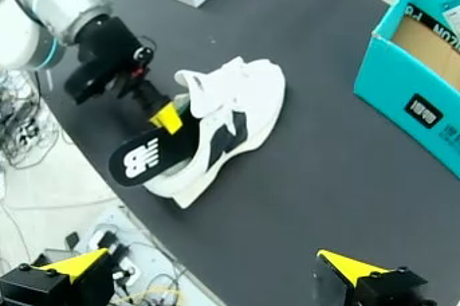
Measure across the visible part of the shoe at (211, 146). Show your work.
True span ≈ 22.6 cm
Edge pixels: (197, 198), (237, 58)
Span in the image = sqrt((237 - 197)^2 + (198 - 58)^2) = 146 px
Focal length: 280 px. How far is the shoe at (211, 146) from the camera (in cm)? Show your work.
Depth = focal length * true span / span in the image = 280 * 22.6 / 146 = 43.3 cm
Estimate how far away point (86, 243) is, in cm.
116.3
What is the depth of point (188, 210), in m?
0.457
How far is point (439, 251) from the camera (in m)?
0.343
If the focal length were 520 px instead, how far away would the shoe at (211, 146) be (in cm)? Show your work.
Depth = focal length * true span / span in the image = 520 * 22.6 / 146 = 80.5 cm
